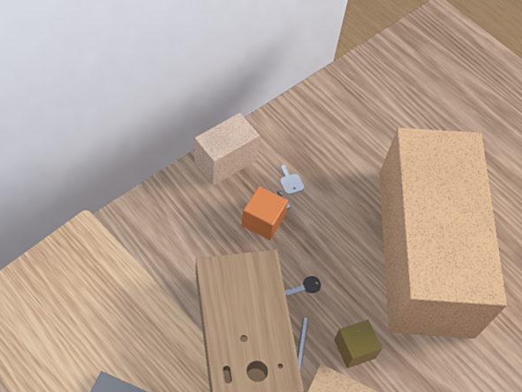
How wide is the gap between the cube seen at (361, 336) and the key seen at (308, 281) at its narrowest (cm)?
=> About 7 cm
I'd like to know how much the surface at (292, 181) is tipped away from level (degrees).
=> About 0 degrees
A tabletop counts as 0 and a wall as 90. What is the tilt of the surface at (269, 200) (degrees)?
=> About 0 degrees
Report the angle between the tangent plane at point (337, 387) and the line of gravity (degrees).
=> About 65 degrees
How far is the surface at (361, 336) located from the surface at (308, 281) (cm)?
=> About 11 cm
